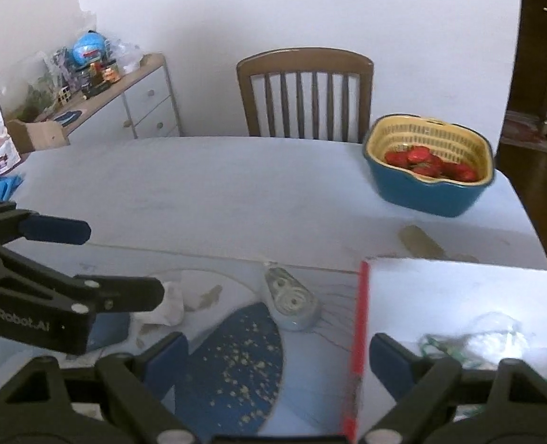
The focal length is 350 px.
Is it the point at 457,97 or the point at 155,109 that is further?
the point at 155,109

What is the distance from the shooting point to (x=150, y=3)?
109.9cm

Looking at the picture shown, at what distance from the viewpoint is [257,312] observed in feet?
1.18

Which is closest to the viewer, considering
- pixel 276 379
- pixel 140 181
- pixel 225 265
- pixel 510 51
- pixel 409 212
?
pixel 276 379

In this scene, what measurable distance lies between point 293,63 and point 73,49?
2.798 ft

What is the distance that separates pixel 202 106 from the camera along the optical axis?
4.479 feet

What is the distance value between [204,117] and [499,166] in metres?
1.75

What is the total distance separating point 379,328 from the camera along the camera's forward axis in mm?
297

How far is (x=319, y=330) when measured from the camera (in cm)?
33.3

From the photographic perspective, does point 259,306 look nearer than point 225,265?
Yes

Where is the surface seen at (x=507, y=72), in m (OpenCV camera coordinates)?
(0.825, -0.560, 0.977)

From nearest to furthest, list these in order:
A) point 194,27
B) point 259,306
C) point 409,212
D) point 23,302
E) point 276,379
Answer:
point 23,302 → point 276,379 → point 259,306 → point 409,212 → point 194,27

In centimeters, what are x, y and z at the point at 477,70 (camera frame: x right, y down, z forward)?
(70.9, -55.5, 101.1)

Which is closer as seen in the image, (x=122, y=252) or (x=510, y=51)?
(x=122, y=252)

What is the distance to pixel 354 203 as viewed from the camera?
47.8 centimetres

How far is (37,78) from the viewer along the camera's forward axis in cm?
92.1

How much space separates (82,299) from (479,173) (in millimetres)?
480

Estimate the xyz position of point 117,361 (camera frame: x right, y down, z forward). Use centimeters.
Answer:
(-4.2, 3.7, 8.3)

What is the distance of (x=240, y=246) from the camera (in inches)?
17.18

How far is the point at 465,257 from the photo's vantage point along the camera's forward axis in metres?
0.37

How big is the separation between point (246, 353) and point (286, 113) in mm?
1056

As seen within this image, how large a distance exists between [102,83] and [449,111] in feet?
4.04

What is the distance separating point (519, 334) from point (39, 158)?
103.1cm
